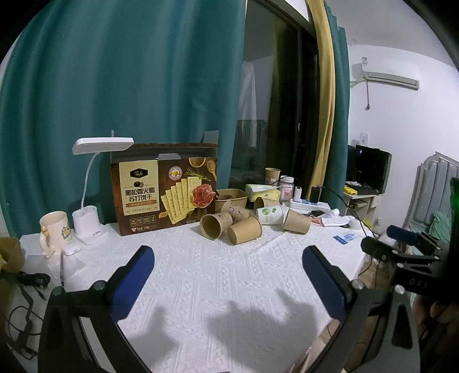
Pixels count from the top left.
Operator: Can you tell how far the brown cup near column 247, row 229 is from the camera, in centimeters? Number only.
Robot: 46
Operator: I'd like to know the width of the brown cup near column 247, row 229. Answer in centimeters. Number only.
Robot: 6
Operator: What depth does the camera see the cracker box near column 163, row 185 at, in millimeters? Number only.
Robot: 476
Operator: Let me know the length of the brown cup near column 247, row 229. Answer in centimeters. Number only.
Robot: 9
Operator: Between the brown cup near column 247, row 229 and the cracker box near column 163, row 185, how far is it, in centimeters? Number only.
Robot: 26
